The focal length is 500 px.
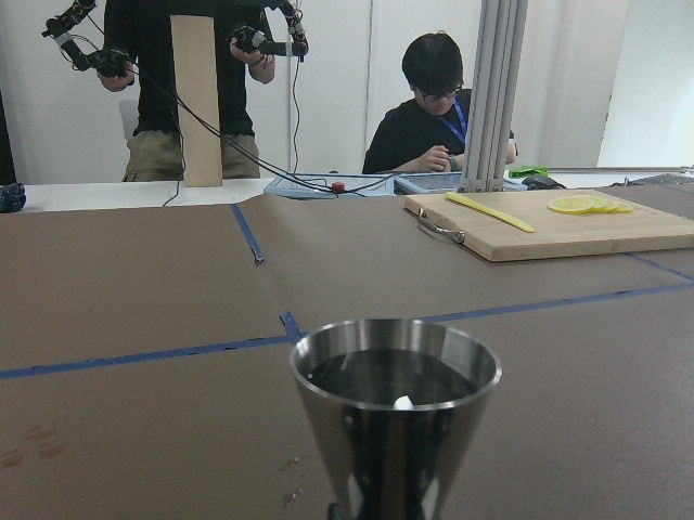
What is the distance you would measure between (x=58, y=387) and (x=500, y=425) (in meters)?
0.260

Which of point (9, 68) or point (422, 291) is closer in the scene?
point (422, 291)

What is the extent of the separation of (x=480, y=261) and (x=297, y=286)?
0.202 m

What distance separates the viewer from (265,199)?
0.728 meters

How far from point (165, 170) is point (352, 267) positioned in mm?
1194

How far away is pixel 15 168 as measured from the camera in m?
2.153

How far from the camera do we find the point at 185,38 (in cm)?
115.9

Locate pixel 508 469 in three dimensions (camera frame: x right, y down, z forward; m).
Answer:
(0.079, 0.102, 0.249)

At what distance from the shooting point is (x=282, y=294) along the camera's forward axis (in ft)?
1.433

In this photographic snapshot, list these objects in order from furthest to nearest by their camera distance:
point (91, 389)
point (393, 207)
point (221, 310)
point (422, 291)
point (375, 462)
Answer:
1. point (393, 207)
2. point (422, 291)
3. point (221, 310)
4. point (91, 389)
5. point (375, 462)

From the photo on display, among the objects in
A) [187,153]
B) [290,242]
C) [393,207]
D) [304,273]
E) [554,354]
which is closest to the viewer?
[554,354]

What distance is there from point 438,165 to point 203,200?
90.4 cm

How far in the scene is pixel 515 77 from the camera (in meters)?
0.757

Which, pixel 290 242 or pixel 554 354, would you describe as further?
pixel 290 242

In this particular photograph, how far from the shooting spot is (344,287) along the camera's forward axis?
456 mm

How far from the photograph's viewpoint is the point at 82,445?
0.256 m

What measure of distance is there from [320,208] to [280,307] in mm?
317

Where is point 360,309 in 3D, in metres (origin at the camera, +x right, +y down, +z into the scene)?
(0.011, 0.038, 0.414)

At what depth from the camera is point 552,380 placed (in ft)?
1.065

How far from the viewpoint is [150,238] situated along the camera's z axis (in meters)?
0.568

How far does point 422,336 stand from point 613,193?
0.828m

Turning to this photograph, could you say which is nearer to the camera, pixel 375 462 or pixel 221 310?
pixel 375 462

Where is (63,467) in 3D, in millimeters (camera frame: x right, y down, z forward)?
(-136, 98, 241)
